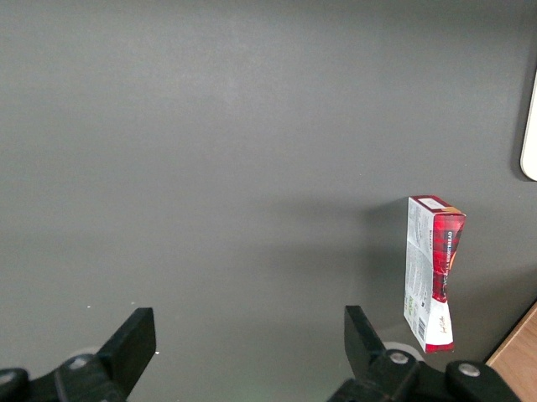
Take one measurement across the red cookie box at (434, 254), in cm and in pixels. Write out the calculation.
Real size ≈ 22.7 cm
Opposite edges: (431, 353), (436, 197)
Size in the image = √((436 − 431)² + (353 − 197)²) = 156 px
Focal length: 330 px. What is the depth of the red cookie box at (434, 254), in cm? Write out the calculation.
Distance from the camera = focal length × real size / size in the image = 330 × 22.7 / 156 = 48.0 cm
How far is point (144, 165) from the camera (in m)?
0.52
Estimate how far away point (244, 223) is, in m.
0.53
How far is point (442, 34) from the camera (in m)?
0.45
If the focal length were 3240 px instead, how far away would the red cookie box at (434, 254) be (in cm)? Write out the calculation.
Distance from the camera = focal length × real size / size in the image = 3240 × 22.7 / 156 = 471.5 cm
